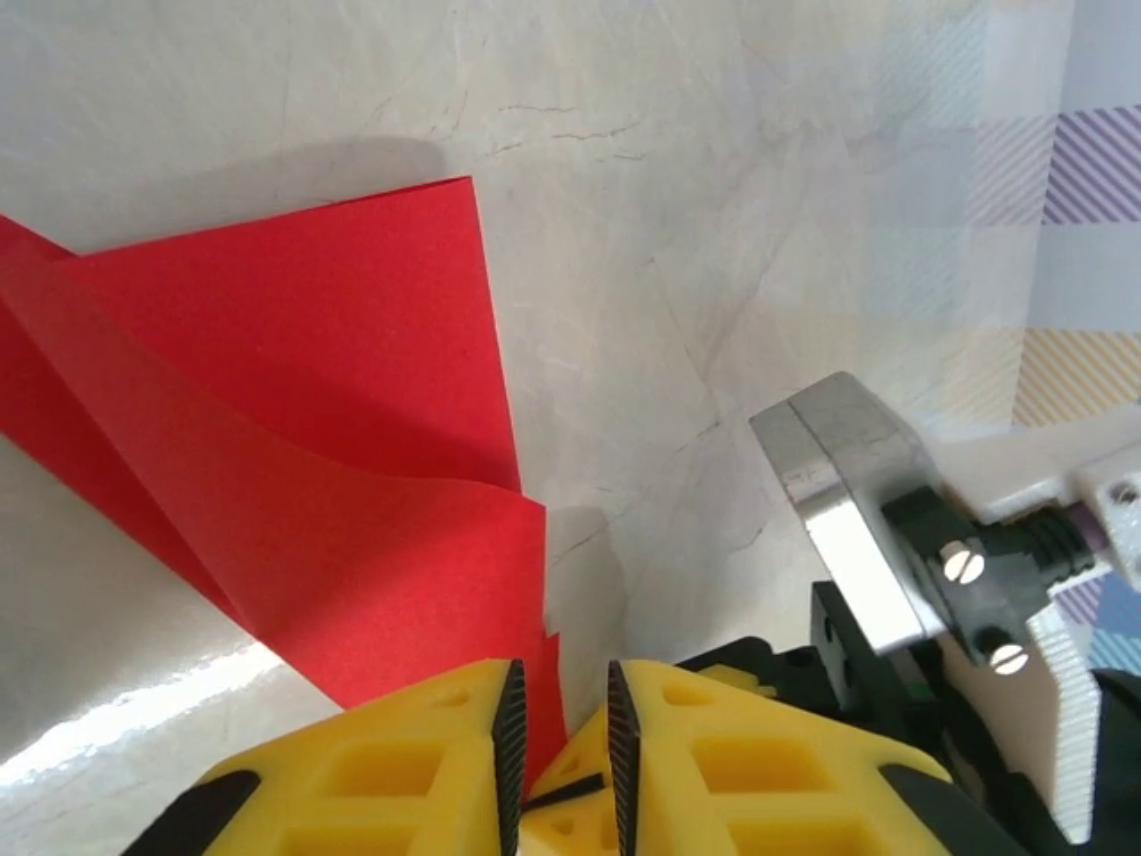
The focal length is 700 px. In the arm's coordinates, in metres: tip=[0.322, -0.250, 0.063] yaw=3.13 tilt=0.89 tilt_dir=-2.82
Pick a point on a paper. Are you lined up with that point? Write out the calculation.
Paper: pixel (323, 464)
Going straight down, the gripper lands at: (371, 602)
Gap right in the picture ≈ -0.007 m
Gap up in the picture ≈ 0.026 m
Picture right, in the arm's axes = (cos(yaw), sin(yaw)) = (cos(3.13), sin(3.13)) = (-1.000, 0.012)
Picture up, in the arm's axes = (-sin(yaw), cos(yaw)) = (-0.012, -1.000)
Move = gap right × picture right + gap up × picture up = -0.007 × (-1.000, 0.012) + 0.026 × (-0.012, -1.000) = (0.007, -0.026) m
New position = tip + move = (0.322, -0.250) + (0.007, -0.026) = (0.329, -0.276) m
Length of the move = √(0.007² + (-0.026)²) = 0.027 m
Lined up (within 0.02 m)? 0.027 ≥ 0.02, so no
